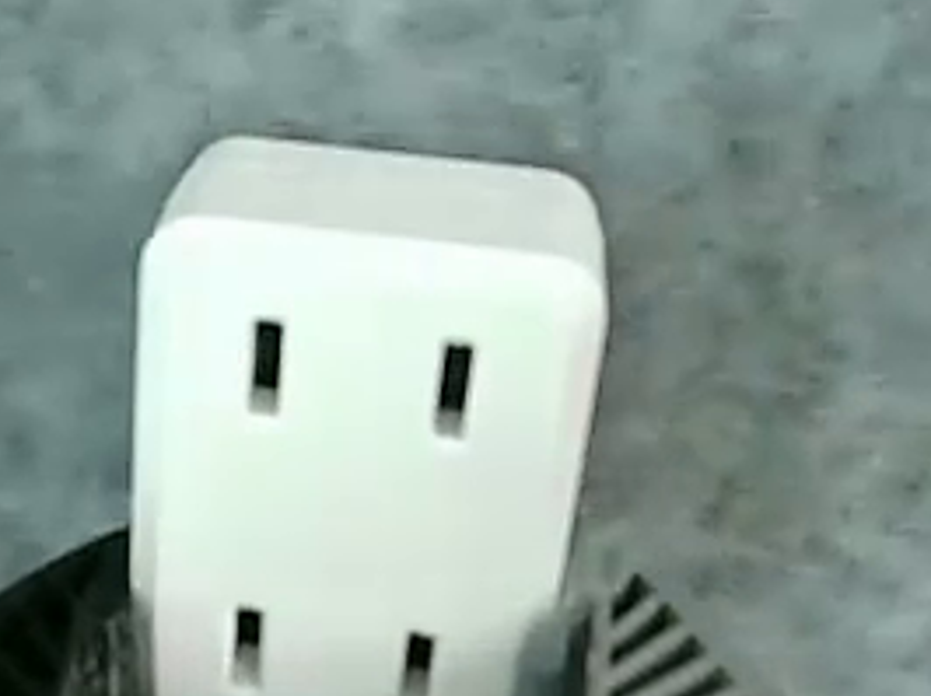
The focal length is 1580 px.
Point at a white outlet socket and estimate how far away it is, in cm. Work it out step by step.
Location: (369, 421)
Endpoints: (135, 484), (570, 531)
Size in the image = √((570 − 135)² + (531 − 484)²) = 438 px
Real size ≈ 3.0 cm
Depth = focal length × real size ÷ size in the image = 1580 × 3.0 ÷ 438 = 10.8 cm
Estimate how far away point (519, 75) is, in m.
0.112
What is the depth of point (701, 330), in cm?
11.9
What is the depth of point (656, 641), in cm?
10.9
